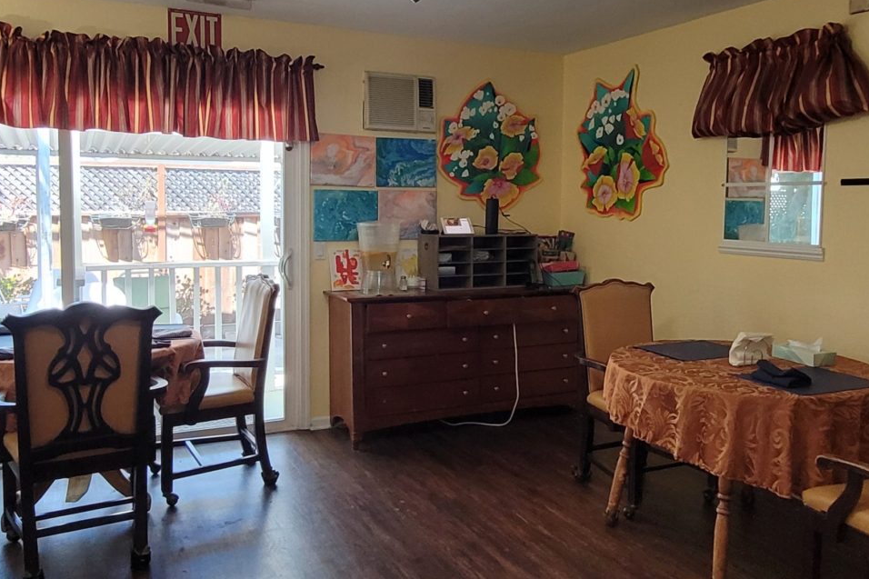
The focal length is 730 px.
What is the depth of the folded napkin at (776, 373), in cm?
262.5
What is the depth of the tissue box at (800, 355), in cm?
301.9
